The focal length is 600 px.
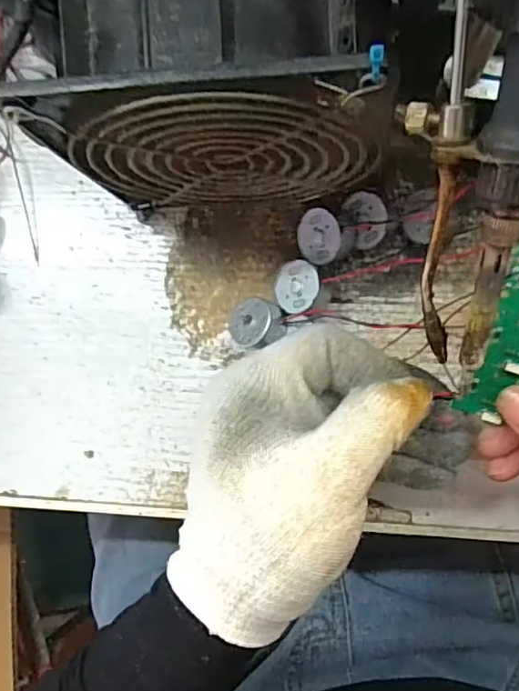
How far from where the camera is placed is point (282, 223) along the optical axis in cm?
30.0

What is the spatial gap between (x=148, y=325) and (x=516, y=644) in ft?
0.99

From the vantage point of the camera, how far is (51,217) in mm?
316

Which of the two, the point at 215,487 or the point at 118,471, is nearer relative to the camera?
the point at 215,487

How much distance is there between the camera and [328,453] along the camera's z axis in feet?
0.63

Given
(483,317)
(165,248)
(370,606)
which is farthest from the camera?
(370,606)

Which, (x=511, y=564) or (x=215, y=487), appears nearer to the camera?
(x=215, y=487)

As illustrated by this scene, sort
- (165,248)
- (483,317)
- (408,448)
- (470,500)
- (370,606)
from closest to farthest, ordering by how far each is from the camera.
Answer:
1. (483,317)
2. (408,448)
3. (470,500)
4. (165,248)
5. (370,606)

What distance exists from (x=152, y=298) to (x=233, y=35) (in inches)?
5.72

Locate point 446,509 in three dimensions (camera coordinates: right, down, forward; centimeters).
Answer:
(9.2, 8.1, 27.7)

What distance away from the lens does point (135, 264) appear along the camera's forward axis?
31.0 centimetres

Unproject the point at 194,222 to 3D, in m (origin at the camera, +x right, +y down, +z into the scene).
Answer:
(-0.031, -0.058, 0.306)

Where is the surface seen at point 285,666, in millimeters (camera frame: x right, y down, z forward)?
(17, 208, 358)

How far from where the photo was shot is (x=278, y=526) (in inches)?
7.52

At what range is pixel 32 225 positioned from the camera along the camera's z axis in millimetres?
317

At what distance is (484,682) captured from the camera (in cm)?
36.5

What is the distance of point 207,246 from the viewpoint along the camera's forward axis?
305mm

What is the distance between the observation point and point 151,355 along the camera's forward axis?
0.30m

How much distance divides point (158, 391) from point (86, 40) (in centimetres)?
15.5

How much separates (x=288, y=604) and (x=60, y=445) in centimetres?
16.3

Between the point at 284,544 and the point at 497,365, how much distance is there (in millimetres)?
99

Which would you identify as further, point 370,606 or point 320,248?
point 370,606

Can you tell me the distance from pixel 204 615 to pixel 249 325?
132 mm
